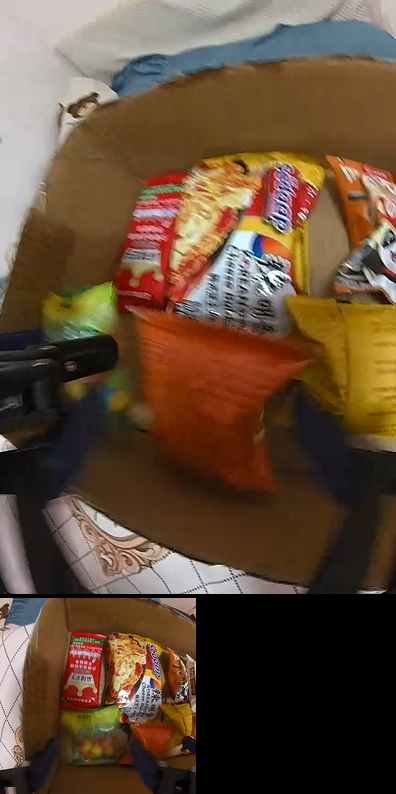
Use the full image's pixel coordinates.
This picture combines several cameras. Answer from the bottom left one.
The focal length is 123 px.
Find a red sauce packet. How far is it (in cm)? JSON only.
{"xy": [82, 670], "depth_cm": 18.3}
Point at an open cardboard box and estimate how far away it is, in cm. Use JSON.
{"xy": [112, 614], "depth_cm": 13.9}
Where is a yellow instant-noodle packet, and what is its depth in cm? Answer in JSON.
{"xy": [133, 674], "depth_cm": 16.5}
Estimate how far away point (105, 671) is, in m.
0.193
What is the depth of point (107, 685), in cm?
18.5
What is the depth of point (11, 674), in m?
0.187
